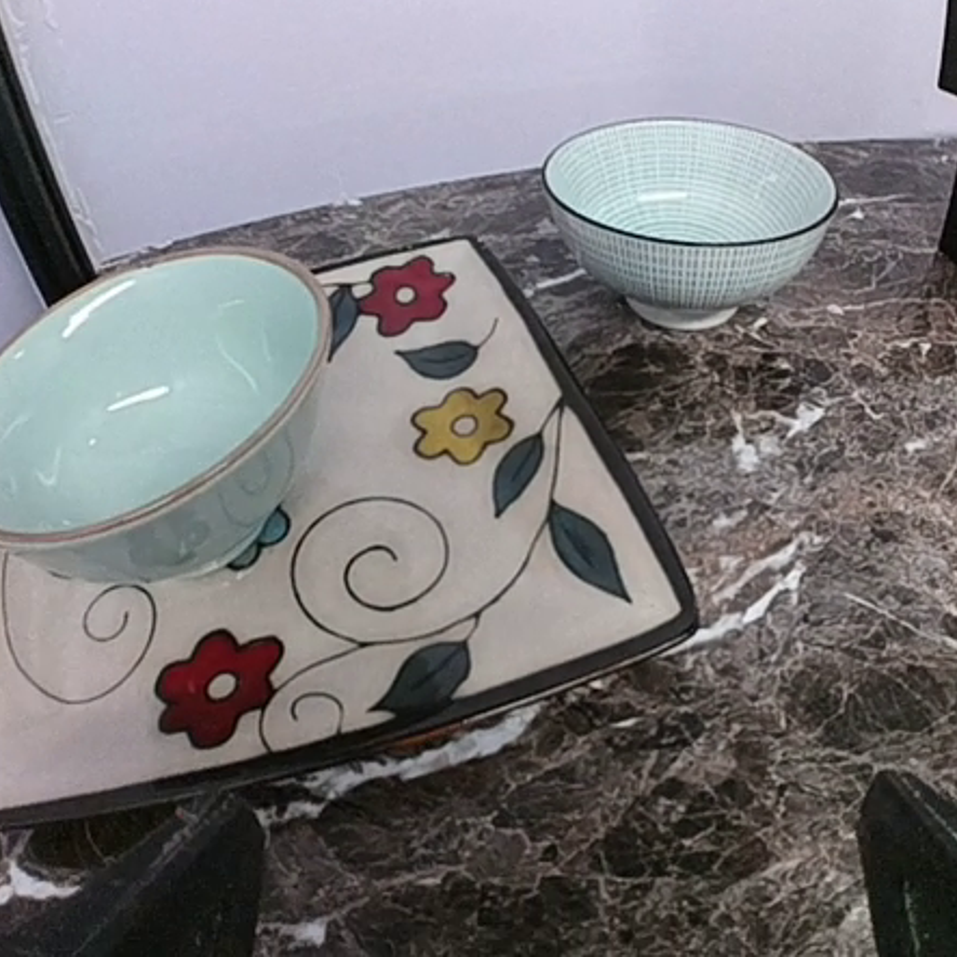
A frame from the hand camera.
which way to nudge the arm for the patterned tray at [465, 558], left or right Left, as far as I can tell.
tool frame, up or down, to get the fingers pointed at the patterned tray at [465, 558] It's down.
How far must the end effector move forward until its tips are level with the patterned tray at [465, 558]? About 11.2 centimeters along the axis.
